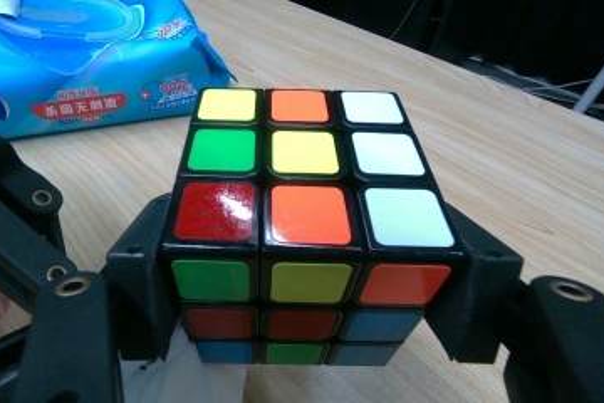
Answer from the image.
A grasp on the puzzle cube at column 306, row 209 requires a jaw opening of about 6 cm.
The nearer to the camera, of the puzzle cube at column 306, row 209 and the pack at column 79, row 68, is the puzzle cube.
